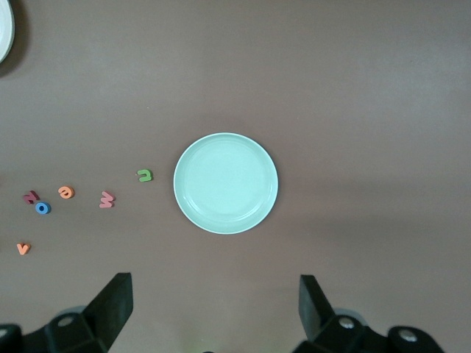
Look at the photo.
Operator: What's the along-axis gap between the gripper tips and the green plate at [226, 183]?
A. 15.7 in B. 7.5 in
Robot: A. 15.7 in
